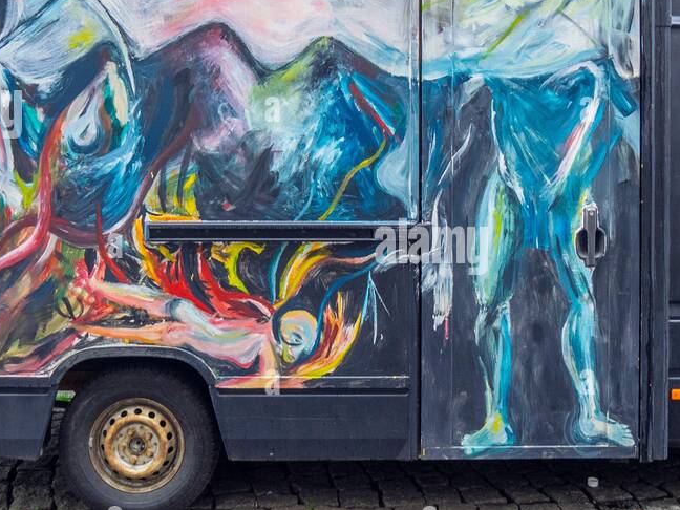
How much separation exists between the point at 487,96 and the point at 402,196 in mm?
652

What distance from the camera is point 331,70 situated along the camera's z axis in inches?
220

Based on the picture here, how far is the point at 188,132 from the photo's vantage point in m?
5.62

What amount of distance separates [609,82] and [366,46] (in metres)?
1.21

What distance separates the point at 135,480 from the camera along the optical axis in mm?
5874

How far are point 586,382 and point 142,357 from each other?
2.22 m

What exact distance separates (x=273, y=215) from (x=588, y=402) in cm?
181

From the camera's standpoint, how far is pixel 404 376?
5.58m

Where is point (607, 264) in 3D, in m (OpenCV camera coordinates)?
(1.33, 0.05, 5.56)

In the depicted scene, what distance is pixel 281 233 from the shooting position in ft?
18.2

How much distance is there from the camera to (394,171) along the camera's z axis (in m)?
5.56

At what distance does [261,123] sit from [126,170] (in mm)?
695

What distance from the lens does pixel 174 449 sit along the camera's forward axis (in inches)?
229

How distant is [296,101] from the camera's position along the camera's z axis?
5.59 m

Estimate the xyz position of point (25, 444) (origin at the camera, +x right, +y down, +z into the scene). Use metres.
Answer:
(-1.55, 0.94, 5.75)

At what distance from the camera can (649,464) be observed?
671 centimetres

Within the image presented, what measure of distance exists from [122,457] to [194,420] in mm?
439

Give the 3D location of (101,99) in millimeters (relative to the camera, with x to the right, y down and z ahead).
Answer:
(-1152, -753, 5654)
